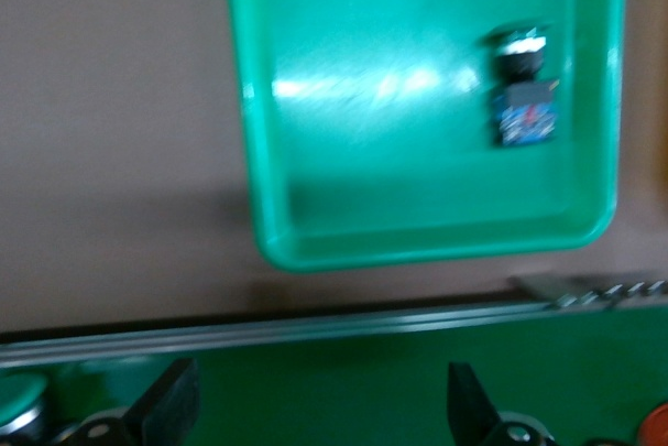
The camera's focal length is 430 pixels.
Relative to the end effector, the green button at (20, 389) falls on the left.
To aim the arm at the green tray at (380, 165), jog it 31 millimetres right and 80 millimetres up.
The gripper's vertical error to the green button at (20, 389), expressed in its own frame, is 51 millimetres down.
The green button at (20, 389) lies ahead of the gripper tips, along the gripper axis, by 82 millimetres.
